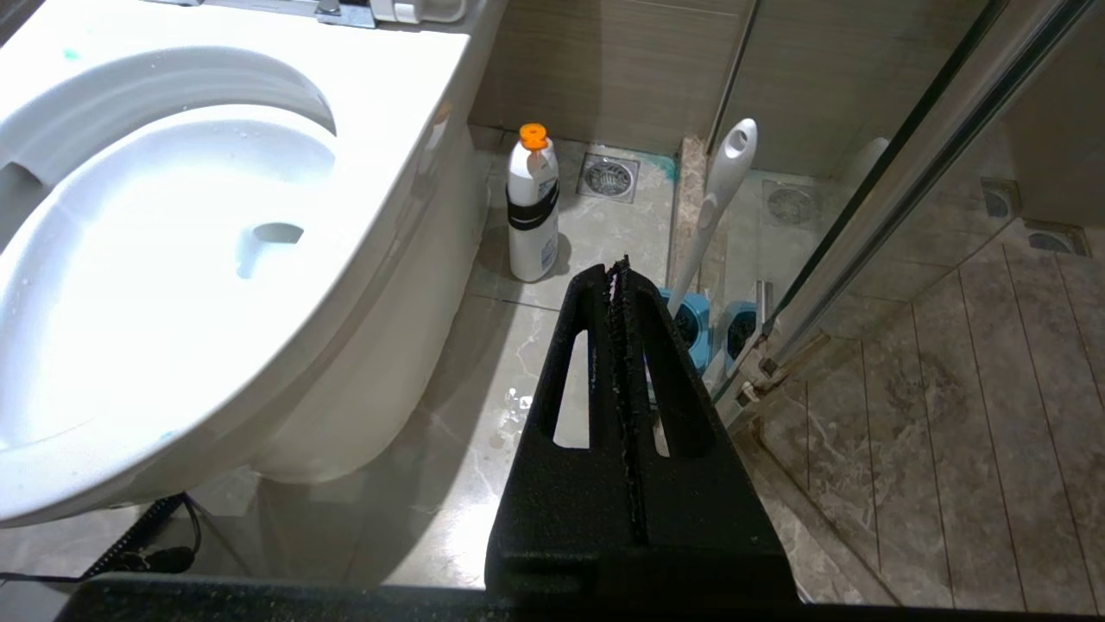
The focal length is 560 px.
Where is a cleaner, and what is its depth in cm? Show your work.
Position in the image: (531, 208)
Endpoints: (507, 202), (558, 202)
Apparent span = 558 − 507 = 51 px
True span ≈ 6.8 cm
Depth = focal length × true span ÷ apparent span = 560 × 6.8 ÷ 51 = 74.7 cm
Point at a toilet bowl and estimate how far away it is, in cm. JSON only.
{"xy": [172, 258], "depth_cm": 56.3}
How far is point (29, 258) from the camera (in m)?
0.469
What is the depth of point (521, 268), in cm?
82.7
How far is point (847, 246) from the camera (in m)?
0.327
